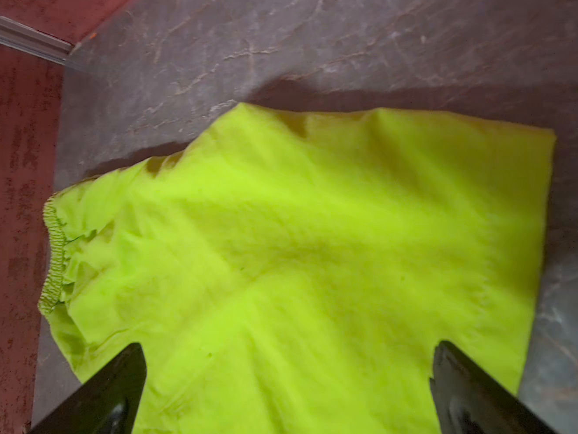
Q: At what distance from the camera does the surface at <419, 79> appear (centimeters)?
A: Its depth is about 15.9 cm.
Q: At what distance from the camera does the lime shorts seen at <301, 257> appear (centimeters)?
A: Its depth is about 19.4 cm.
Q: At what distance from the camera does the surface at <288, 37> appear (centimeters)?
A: Its depth is about 21.5 cm.
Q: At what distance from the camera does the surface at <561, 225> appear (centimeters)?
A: Its depth is about 12.5 cm.
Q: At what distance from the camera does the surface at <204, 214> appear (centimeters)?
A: Its depth is about 24.6 cm.
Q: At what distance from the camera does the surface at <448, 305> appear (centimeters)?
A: Its depth is about 14.5 cm.
